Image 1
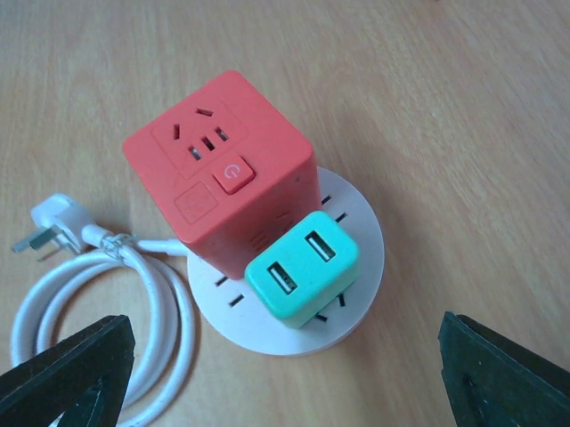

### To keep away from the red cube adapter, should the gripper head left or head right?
Right.

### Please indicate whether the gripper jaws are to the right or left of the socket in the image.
Right.

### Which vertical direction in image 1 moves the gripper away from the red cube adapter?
Down.

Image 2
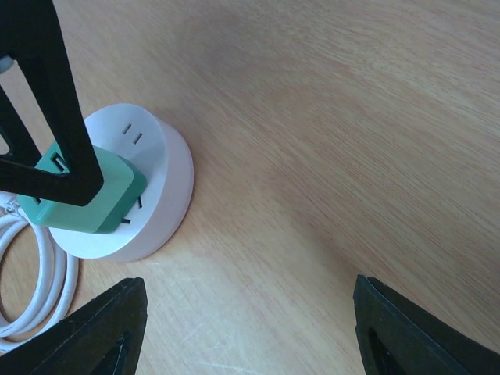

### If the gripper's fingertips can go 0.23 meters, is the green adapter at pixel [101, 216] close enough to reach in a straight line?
Yes.

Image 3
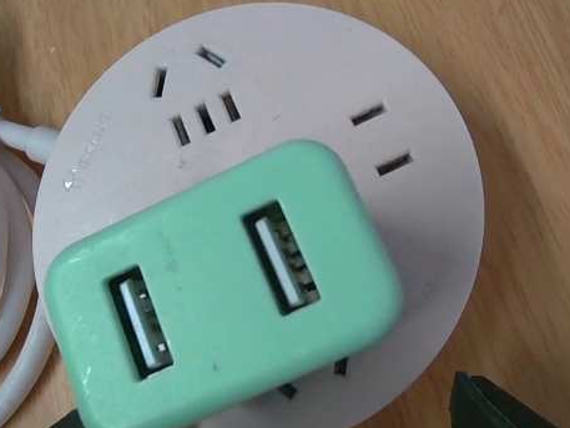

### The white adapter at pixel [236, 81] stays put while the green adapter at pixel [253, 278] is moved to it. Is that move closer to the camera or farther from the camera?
Farther.

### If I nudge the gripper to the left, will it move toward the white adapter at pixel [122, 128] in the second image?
Yes.

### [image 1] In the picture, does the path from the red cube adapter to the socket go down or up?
Down.

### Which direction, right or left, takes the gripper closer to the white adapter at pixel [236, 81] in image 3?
Left.

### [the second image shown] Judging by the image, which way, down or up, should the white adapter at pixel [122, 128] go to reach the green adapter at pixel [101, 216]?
Down.

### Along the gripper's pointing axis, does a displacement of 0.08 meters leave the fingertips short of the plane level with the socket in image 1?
No.

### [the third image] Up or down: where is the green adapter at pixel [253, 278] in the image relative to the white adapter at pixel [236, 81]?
Down.

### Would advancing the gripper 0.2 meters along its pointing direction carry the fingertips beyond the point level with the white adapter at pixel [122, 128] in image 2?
Yes.

